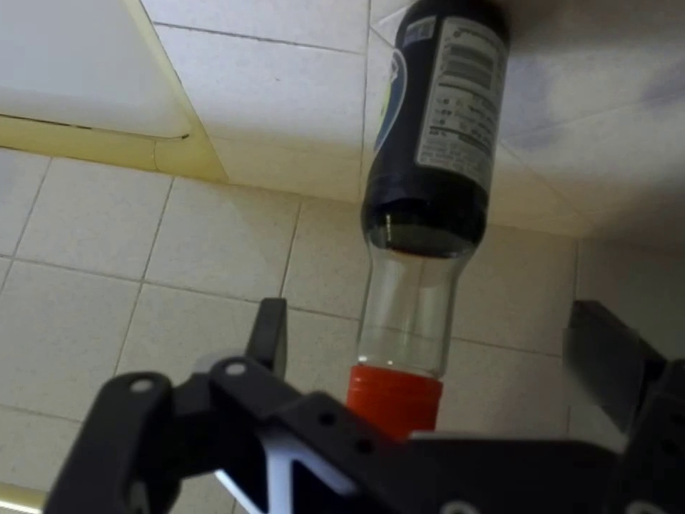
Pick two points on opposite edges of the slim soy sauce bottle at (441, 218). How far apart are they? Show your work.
Physical size: about 4.4 cm
Opposite edges: (361, 208), (486, 224)
Size in the image = sqrt((486 - 361)^2 + (224 - 208)^2) = 126 px
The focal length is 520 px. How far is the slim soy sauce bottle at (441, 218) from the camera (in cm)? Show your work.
Depth = focal length * physical size / size in the image = 520 * 4.4 / 126 = 18.2 cm
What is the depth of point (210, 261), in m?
0.401
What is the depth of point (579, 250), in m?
0.400
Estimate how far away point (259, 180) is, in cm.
40.6
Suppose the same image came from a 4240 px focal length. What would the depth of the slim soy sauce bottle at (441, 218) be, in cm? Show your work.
Depth = focal length * physical size / size in the image = 4240 * 4.4 / 126 = 148.1 cm
